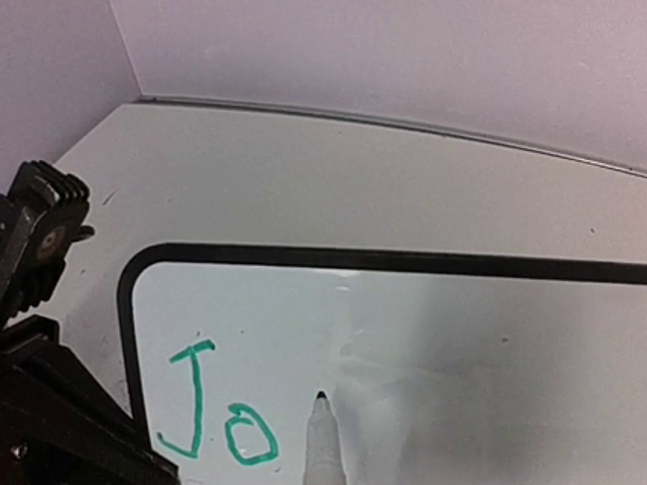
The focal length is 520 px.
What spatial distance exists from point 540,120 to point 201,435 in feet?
1.611

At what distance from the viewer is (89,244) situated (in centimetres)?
49.3

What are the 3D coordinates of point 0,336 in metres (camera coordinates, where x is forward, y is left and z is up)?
(0.188, 0.136, -0.037)

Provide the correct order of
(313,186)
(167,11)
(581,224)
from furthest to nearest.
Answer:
(167,11) > (313,186) > (581,224)

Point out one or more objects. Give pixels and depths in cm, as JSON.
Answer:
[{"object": "whiteboard", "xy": [502, 402], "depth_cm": 14.4}, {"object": "green-tipped marker", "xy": [319, 470], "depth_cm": 10.5}]

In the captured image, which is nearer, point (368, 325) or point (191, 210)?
point (368, 325)

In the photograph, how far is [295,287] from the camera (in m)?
0.149

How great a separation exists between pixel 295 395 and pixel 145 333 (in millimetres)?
53

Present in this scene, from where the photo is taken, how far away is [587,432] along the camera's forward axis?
0.141 metres

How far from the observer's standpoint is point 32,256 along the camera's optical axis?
156 millimetres

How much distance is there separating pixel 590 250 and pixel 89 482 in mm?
398

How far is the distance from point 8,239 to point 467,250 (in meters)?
0.351

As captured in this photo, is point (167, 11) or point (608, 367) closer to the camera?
point (608, 367)

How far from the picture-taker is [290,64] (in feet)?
2.037

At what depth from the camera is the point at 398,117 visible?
0.606 meters

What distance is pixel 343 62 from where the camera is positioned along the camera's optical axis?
0.587 m

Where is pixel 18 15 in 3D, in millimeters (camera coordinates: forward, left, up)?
(535, 377, 291)

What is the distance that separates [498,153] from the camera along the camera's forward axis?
50.7 centimetres
